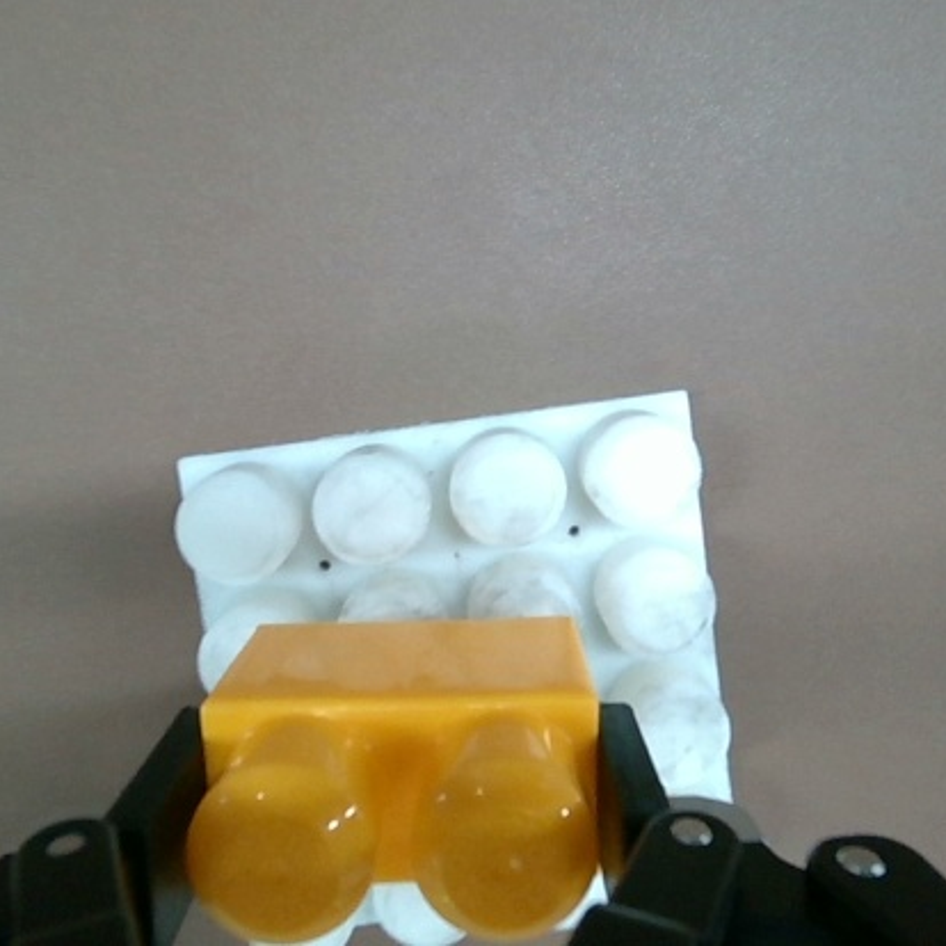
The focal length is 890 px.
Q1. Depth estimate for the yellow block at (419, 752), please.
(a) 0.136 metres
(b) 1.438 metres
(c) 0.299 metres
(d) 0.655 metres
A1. (a)

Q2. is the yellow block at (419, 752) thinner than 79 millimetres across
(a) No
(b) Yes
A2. (b)

